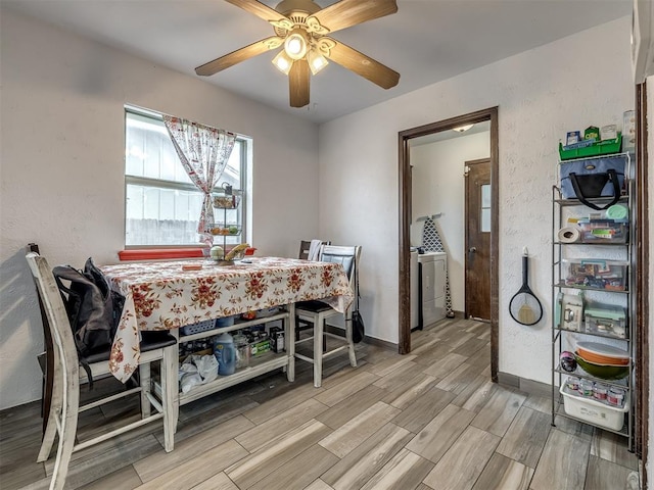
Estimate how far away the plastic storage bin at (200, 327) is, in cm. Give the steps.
Endpoints: (180, 332), (216, 323)
Real size ≈ 23.6 cm
Size in pixels = √((216 - 180)² + (332 - 323)²) = 37 px
Focal length ≈ 310 px
Depth = focal length × real size / size in pixels = 310 × 23.6 / 37 = 197.7 cm
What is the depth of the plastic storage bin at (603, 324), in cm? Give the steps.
Endpoints: (584, 322), (627, 322)
Real size ≈ 25.1 cm
Size in pixels = 627 - 584 = 43 px
Depth = focal length × real size / size in pixels = 310 × 25.1 / 43 = 181.0 cm
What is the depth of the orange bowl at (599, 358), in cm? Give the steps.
Endpoints: (576, 354), (629, 362)
Real size ≈ 30.6 cm
Size in pixels = √((629 - 576)² + (362 - 354)²) = 54 px
Depth = focal length × real size / size in pixels = 310 × 30.6 / 54 = 175.7 cm
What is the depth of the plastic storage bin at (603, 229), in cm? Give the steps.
Endpoints: (580, 231), (628, 231)
Real size ≈ 28.3 cm
Size in pixels = 628 - 580 = 48 px
Depth = focal length × real size / size in pixels = 310 × 28.3 / 48 = 182.8 cm
